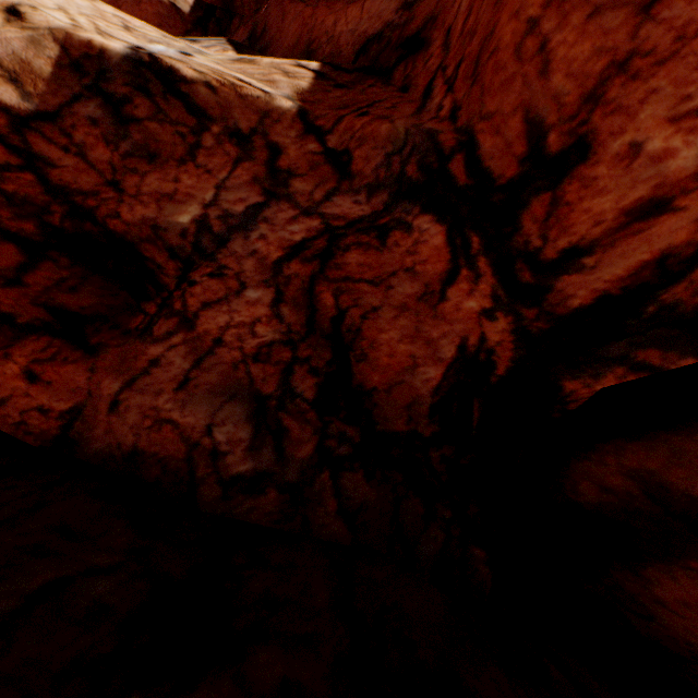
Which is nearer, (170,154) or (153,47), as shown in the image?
(170,154)

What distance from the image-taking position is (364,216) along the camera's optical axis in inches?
200

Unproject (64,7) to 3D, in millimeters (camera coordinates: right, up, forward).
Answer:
(-4093, 4925, 5027)

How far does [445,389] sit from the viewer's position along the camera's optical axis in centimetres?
480

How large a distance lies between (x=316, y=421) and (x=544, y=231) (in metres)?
3.73

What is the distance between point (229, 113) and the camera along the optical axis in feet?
16.4

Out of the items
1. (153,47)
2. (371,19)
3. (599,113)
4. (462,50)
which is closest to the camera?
(599,113)

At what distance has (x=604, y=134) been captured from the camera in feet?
11.4

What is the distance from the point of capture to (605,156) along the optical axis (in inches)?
138

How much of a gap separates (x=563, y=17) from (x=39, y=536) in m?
7.22

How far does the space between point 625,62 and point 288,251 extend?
13.2 ft

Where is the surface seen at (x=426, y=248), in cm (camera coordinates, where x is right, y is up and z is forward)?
(107, 138, 477)

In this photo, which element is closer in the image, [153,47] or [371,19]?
[153,47]

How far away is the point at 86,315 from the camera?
5113 mm

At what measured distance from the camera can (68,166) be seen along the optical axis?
455 cm

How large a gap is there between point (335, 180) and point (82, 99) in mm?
3430

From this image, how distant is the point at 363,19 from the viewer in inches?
276

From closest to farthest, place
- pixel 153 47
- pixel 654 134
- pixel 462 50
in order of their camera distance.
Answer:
pixel 654 134 → pixel 462 50 → pixel 153 47

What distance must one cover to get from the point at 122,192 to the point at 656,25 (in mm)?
6074

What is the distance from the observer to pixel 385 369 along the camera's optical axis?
16.2 ft

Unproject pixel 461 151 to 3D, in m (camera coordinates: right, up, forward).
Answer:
(1.46, 2.55, 4.50)

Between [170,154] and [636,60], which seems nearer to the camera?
[636,60]

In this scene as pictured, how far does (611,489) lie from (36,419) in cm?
868
